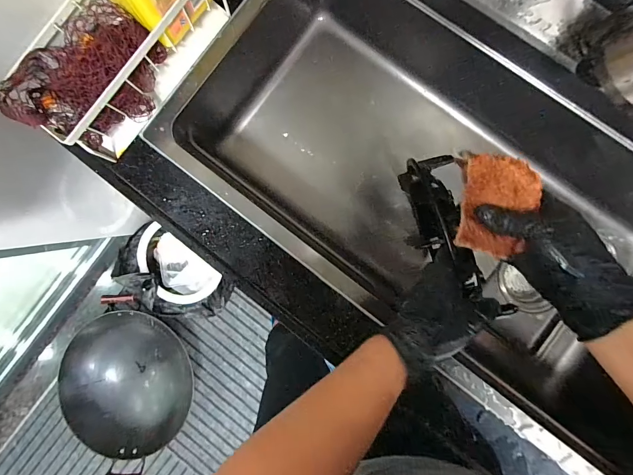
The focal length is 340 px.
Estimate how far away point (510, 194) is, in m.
0.338
